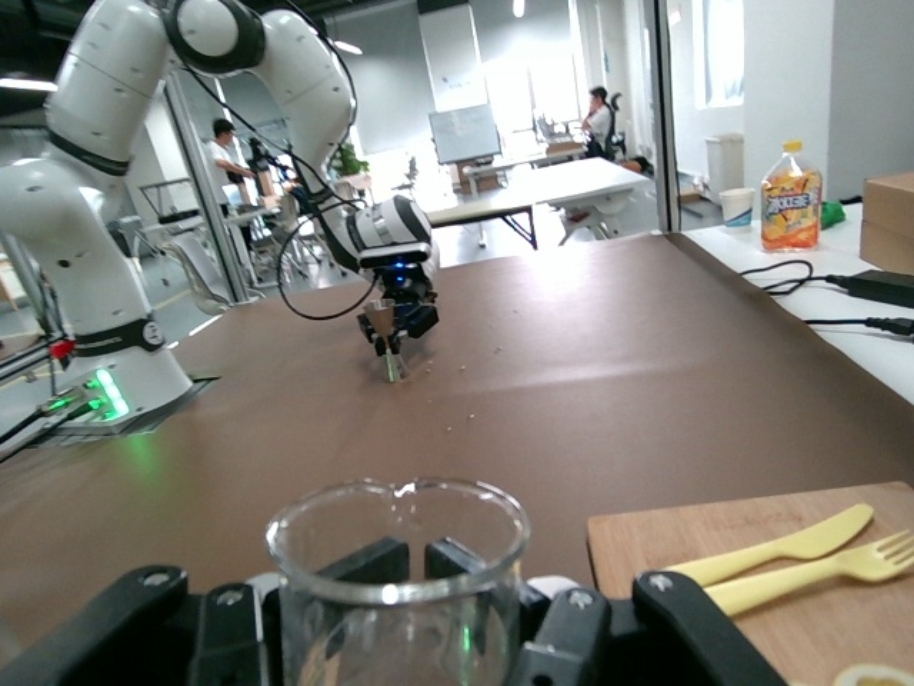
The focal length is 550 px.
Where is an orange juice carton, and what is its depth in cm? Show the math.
Location: (790, 177)
Endpoints: (791, 156), (791, 247)
Apparent size = 247 − 156 = 91 px
True size ≈ 16.9 cm
Distance from the camera = focal length × true size ÷ apparent size = 550 × 16.9 ÷ 91 = 102.1 cm
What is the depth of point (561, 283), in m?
1.13
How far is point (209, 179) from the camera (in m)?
1.43
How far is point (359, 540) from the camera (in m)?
0.14
